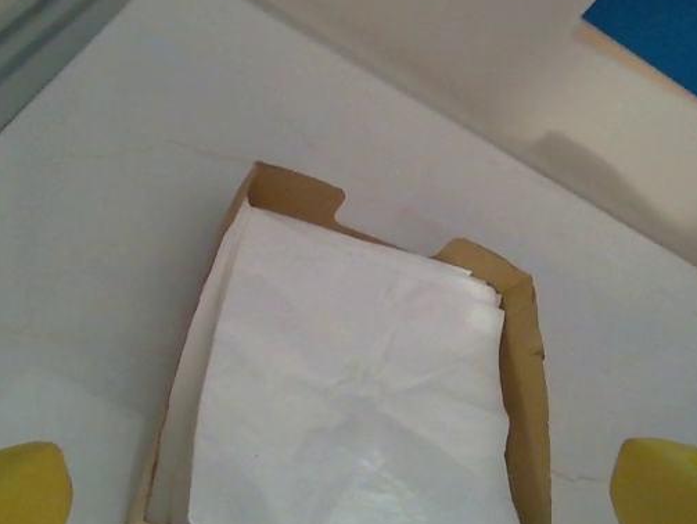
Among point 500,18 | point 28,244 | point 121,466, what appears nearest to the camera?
point 121,466

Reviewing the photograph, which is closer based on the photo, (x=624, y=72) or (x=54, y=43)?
(x=54, y=43)

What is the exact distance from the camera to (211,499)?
24.8 centimetres

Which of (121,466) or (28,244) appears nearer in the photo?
(121,466)

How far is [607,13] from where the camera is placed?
44.7cm

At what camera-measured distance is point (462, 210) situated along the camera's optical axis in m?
0.473

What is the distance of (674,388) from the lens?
0.482 meters

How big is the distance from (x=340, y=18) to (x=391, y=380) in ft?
1.165

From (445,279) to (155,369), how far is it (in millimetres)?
195

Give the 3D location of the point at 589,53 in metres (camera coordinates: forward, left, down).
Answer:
(0.476, -0.208, -0.180)

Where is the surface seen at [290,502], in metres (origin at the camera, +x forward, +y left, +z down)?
(0.269, 0.029, 0.120)

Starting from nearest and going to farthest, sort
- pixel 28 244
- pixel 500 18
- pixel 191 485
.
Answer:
pixel 191 485, pixel 28 244, pixel 500 18

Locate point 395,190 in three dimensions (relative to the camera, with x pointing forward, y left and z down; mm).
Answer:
(449, -38, -58)

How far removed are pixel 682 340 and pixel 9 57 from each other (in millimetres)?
612

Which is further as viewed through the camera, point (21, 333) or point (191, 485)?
point (21, 333)

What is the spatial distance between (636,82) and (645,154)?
0.082m

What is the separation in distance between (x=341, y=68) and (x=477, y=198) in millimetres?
170

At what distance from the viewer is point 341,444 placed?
29.6 cm

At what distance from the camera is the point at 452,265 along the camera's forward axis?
383mm

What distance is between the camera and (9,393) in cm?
26.1

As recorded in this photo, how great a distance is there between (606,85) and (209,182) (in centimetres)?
36.3

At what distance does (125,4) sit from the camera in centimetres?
42.8

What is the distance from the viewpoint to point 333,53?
19.73 inches
